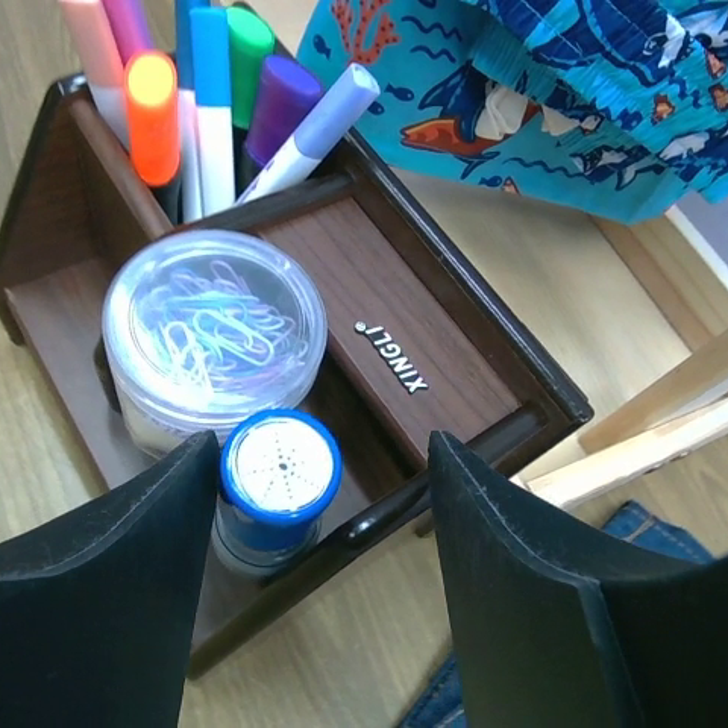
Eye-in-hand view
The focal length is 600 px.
How much farther forward along the tool axis is the dark brown organiser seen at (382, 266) than the fingertips?
A) 0.07 m
B) 0.02 m
C) 0.01 m
D) 0.03 m

A

What's the left-right separation from the fingertips to the dark brown organiser? A rough figure will do.

right: 0.02 m

